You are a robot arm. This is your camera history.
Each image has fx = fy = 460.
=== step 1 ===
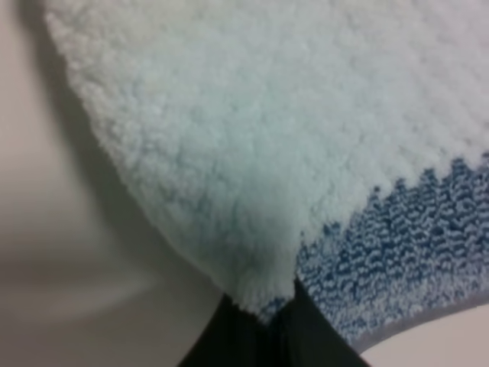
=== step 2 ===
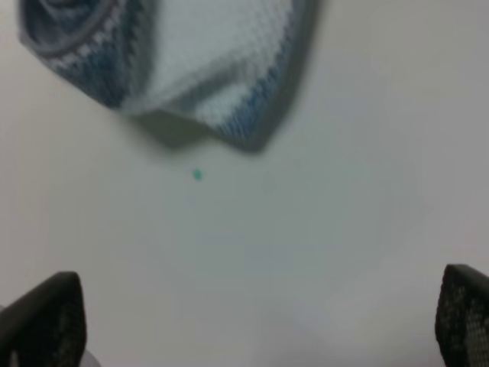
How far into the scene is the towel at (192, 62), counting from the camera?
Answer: 11.1 inches
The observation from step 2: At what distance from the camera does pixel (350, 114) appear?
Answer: 14.0 inches
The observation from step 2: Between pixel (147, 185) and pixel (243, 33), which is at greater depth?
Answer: pixel (147, 185)
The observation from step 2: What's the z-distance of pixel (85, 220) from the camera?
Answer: 13.5 inches
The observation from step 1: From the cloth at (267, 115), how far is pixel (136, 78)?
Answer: 1.1 inches
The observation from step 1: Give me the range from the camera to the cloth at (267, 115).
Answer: 4.0 inches
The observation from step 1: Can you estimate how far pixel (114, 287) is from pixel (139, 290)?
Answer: 0.3 inches
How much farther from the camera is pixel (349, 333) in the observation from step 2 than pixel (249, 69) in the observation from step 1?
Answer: 10.8 inches
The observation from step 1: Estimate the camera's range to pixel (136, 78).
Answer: 3.6 inches
